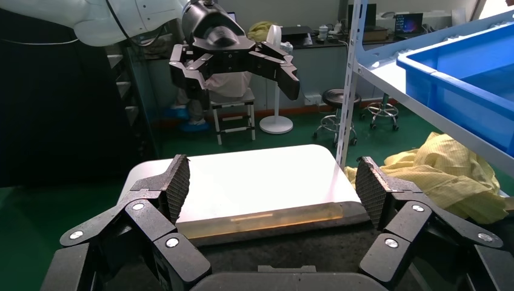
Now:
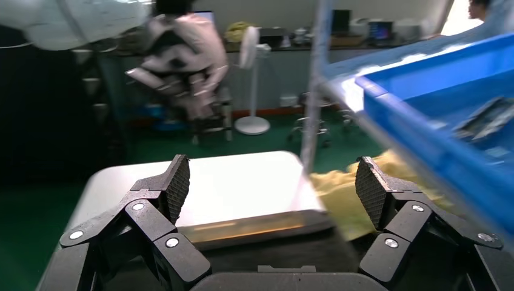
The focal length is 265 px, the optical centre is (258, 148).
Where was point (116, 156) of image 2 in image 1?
[145, 156]
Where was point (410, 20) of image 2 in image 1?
[440, 11]
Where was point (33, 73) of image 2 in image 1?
[71, 78]
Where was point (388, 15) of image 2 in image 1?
[415, 8]
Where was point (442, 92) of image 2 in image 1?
[496, 71]
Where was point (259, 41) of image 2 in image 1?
[282, 39]
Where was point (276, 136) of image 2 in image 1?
[300, 134]
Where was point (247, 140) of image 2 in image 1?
[271, 139]
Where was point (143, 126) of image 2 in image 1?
[170, 127]
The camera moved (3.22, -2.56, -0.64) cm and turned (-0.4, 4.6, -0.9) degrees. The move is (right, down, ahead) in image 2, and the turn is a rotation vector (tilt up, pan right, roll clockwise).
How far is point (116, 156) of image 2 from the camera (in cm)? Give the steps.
Match in image 1: (145, 156)
Lens distortion: small
With the camera's turn undone = (145, 156) rotated by (0.4, -4.6, 0.9) degrees = (119, 152)
Parallax in y = 152 − 156 = -4 px, too small to triangulate
Depth by eye ≈ 200.8 cm
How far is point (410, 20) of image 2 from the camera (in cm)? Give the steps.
Match in image 1: (440, 11)
Lens distortion: small
With the camera's turn undone = (440, 11) rotated by (0.4, -4.6, 0.9) degrees = (413, 18)
Parallax in x = 413 − 410 = 3 px, too small to triangulate
Depth by eye ≈ 291.7 cm
